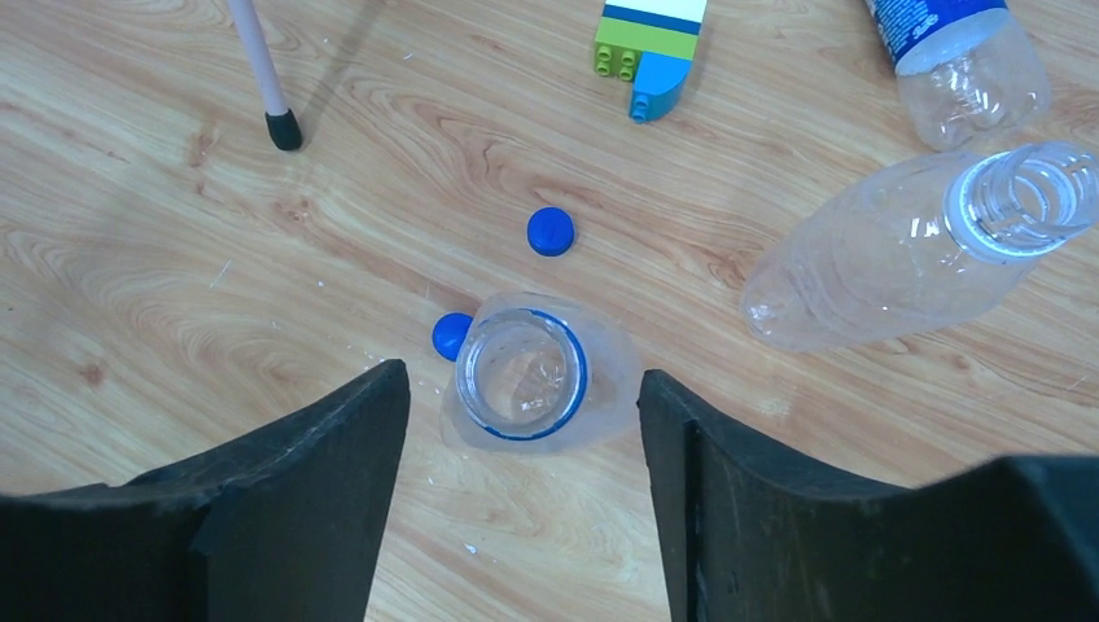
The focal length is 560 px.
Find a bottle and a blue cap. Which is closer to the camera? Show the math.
Bottle: at (928, 239), depth ≈ 17.7 cm
Blue cap: at (551, 232), depth ≈ 35.3 cm
Comparison: 17.7 < 35.3
Closer to the camera: bottle
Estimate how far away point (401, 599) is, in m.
0.33
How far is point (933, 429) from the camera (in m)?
0.33
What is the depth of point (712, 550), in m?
0.08
